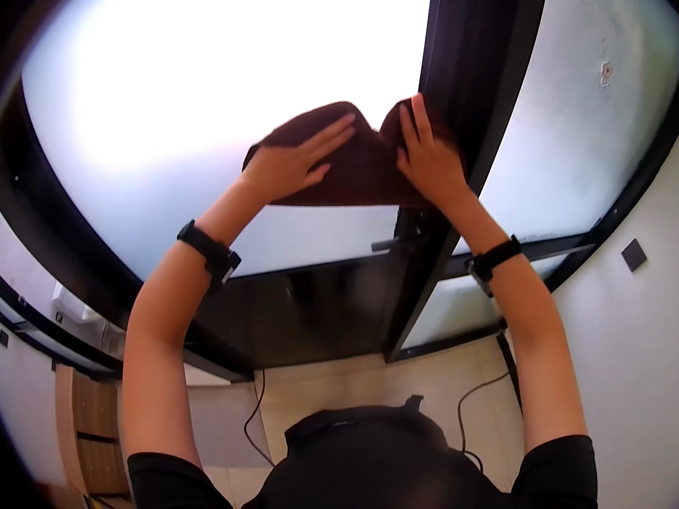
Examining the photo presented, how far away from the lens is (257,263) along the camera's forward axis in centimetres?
53.8

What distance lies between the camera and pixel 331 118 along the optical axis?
0.291 meters

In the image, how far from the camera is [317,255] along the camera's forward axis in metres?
0.545

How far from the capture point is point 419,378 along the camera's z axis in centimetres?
118.2

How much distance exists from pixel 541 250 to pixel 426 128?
0.595 metres

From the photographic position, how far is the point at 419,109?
27.3cm

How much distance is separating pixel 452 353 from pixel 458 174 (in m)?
1.288

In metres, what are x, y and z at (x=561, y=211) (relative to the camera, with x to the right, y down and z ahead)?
(0.668, -0.141, 0.569)

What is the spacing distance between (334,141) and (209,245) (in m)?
0.198

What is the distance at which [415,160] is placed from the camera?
32.3 cm

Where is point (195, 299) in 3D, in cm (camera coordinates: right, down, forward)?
(-16.2, 4.7, 25.4)

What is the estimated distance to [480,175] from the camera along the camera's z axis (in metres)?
0.324

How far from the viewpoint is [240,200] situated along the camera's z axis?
0.956 ft

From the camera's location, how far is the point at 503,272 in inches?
10.54

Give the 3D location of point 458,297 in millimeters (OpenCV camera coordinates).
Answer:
(488, 177, 980)
